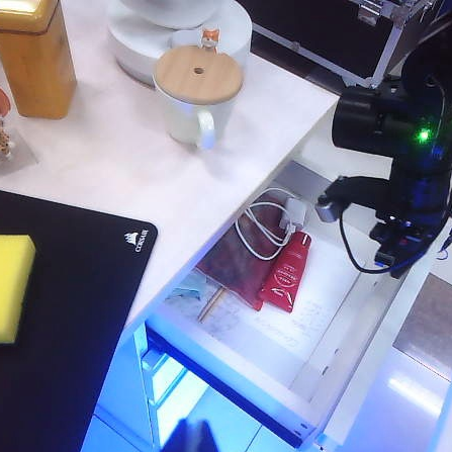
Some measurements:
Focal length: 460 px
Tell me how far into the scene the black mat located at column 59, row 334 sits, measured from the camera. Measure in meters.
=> 0.415 meters
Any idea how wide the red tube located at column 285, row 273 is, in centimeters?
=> 4.7 centimeters
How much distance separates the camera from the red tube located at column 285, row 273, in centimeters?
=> 66.0 centimeters
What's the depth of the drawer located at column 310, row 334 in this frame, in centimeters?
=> 63.1 centimeters
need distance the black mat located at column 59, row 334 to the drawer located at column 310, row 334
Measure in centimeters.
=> 34.1 centimeters
